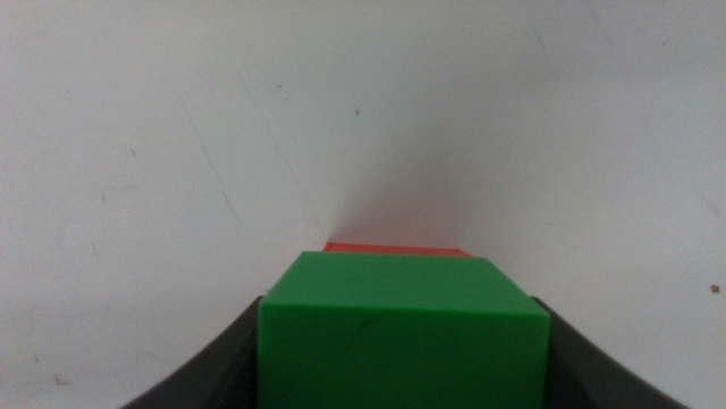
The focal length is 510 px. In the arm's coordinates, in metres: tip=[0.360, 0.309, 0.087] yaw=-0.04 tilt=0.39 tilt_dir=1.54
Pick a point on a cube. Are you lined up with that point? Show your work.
Cube: at (404, 333)
Where the gripper would land: (391, 340)
Error right in the picture ≈ 0.002 m
Error up in the picture ≈ 0.007 m
Picture right, in the arm's axes = (cos(yaw), sin(yaw)) = (cos(-0.04), sin(-0.04)) = (0.999, -0.040)
Picture up, in the arm's axes = (-sin(yaw), cos(yaw)) = (0.040, 0.999)
Move = error right × picture right + error up × picture up = 0.002 × (0.999, -0.040) + 0.007 × (0.040, 0.999) = (0.002, 0.007) m
Target = tip + move = (0.360, 0.309) + (0.002, 0.007) = (0.362, 0.316) m
Length of the move = √(0.002² + 0.007²) = 0.007 m
Lined up (within 0.02 m)? 0.007 < 0.02, so yes
